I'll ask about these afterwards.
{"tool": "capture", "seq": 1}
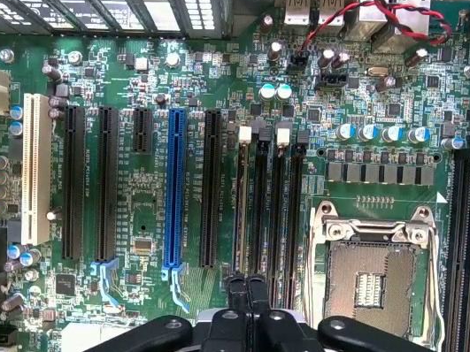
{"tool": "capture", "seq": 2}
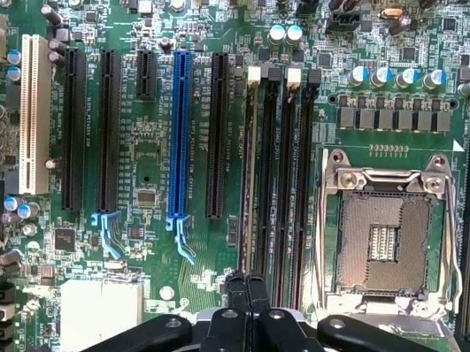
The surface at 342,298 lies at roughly 19.5cm from the camera.
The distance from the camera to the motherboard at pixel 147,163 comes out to 19.7cm.
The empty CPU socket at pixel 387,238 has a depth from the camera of 19.7cm.
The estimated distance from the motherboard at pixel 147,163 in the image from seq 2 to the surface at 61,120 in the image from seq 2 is 5.6cm.
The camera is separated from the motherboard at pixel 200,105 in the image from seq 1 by 20.5cm.
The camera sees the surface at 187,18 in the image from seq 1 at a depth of 17.9cm.
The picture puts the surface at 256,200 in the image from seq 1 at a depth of 20.2cm.
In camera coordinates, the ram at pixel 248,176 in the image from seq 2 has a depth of 19.5cm.
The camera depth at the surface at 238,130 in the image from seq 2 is 19.7cm.
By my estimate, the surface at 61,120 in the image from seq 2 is 19.5cm from the camera.
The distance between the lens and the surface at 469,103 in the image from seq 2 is 19.8cm.
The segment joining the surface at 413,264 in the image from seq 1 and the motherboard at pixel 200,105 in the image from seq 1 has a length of 15.4cm.
